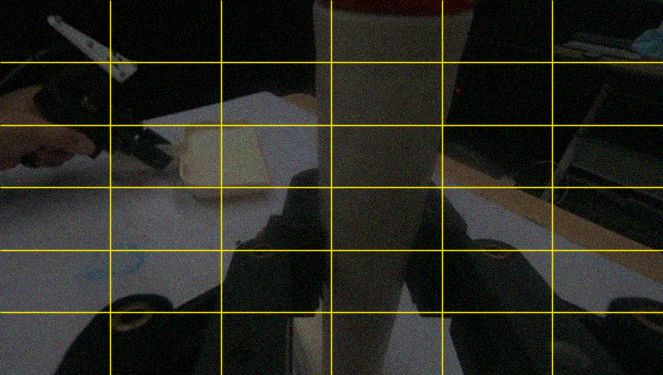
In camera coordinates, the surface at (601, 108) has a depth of 1.3 m.
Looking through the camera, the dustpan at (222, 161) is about 0.5 m away.
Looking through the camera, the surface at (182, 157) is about 0.4 m away.
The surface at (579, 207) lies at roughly 1.6 m from the camera.
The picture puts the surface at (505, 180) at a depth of 1.7 m.
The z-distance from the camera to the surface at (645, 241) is 1.4 m.
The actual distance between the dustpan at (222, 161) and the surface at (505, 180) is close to 1.6 m.
